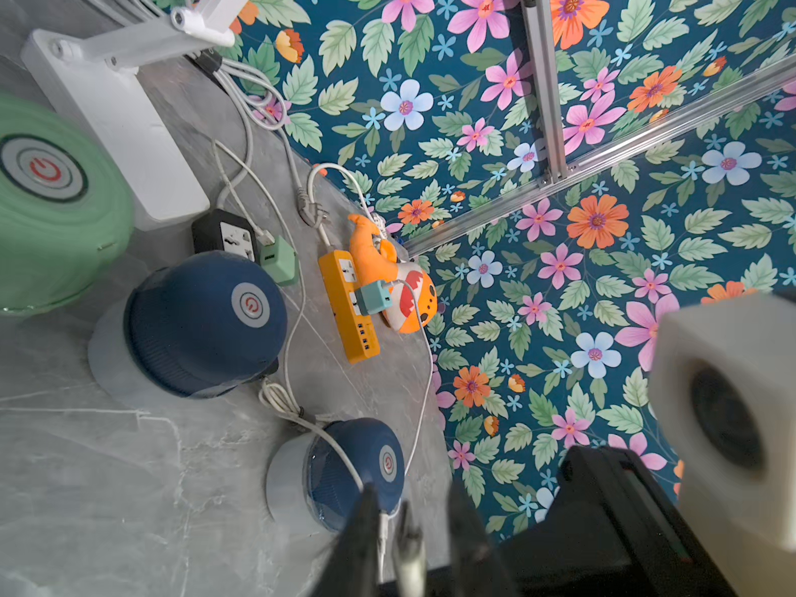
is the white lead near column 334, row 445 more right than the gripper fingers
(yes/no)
no
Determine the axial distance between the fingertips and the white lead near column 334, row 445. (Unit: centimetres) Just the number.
14.4
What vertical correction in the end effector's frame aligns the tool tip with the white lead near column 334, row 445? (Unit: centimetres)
down: 14.0
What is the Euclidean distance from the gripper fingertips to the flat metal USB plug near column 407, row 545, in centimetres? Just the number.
1.1
